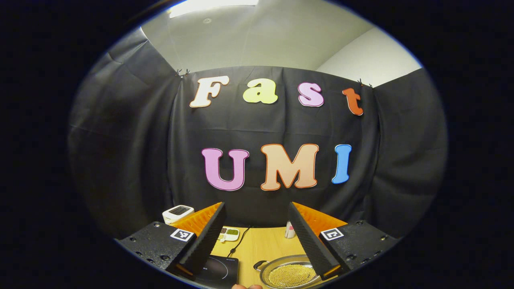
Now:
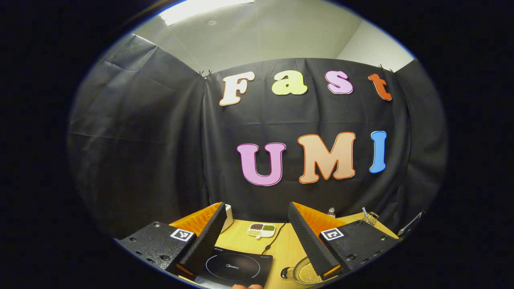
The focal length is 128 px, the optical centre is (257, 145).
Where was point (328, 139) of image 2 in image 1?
[291, 149]
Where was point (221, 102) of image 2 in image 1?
[191, 104]
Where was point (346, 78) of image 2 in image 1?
[319, 90]
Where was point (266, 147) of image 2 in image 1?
[230, 153]
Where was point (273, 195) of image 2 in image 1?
[235, 200]
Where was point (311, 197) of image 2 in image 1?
[272, 203]
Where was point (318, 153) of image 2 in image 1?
[280, 162]
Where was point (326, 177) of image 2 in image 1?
[287, 185]
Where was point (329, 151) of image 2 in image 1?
[291, 161]
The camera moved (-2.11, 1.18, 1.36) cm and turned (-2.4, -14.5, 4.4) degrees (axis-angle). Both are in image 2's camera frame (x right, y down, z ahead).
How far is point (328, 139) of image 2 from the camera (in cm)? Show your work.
Match in image 1: (291, 149)
Lens distortion: too large to triangulate
Depth by eye ~ 64.9 cm
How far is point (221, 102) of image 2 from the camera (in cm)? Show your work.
Match in image 1: (191, 104)
Lens distortion: too large to triangulate
Depth by eye ~ 85.3 cm
